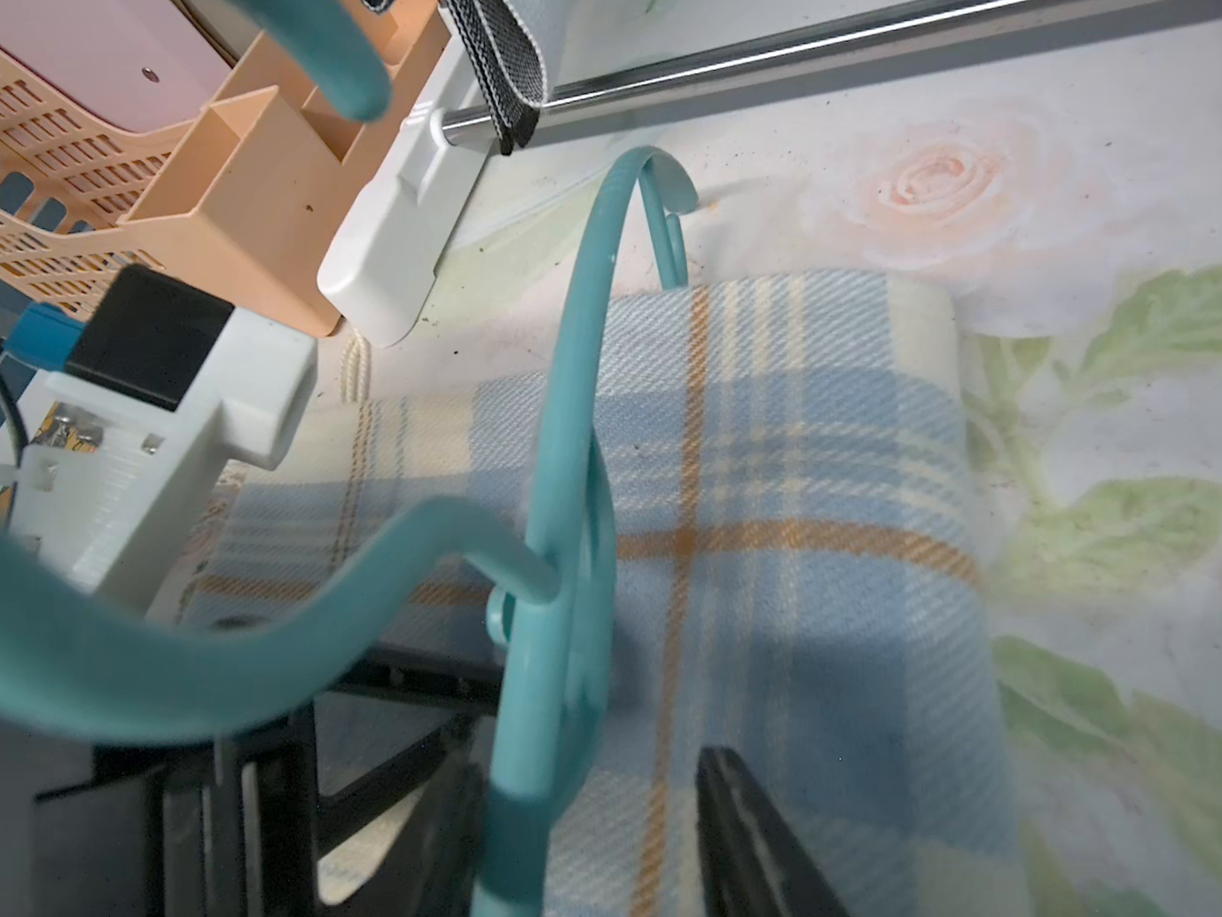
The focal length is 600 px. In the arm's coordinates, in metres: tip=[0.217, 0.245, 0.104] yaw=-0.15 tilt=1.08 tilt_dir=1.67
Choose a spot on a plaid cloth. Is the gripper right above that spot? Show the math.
Plaid cloth: pixel (798, 638)
Going straight down, the gripper lands at: (577, 776)
Gap right in the image ~ 0.033 m
Gap up in the image ~ 0.032 m
Image right, in the arm's axes = (cos(yaw), sin(yaw)) = (cos(-0.15), sin(-0.15)) = (0.989, -0.149)
Image up, in the arm's axes = (-sin(yaw), cos(yaw)) = (0.149, 0.989)
Move = gap right * image right + gap up * image up = 0.033 * (0.989, -0.149) + 0.032 * (0.149, 0.989) = (0.037, 0.027) m
Target = tip + move = (0.217, 0.245) + (0.037, 0.027) = (0.254, 0.272) m
Length of the move = sqrt(0.037**2 + 0.027**2) = 0.046 m
Lined up (within 0.02 m)? 0.046 >= 0.02, so no
